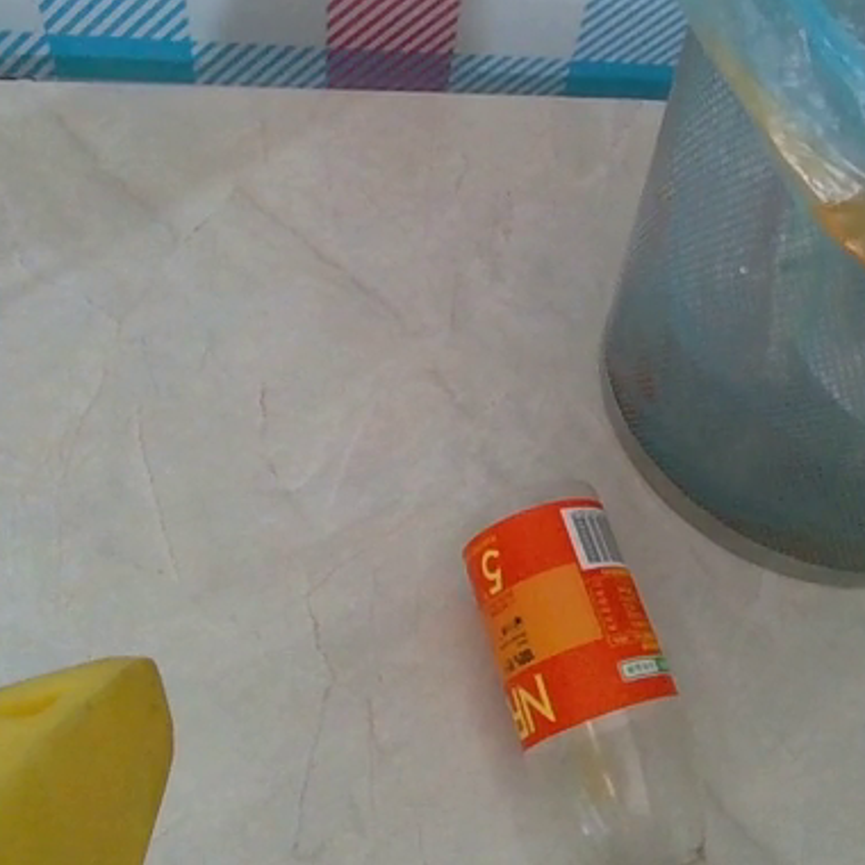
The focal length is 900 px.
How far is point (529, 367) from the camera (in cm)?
44.6
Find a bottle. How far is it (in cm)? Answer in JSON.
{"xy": [592, 699], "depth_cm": 29.2}
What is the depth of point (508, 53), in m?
0.633
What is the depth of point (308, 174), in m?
0.503
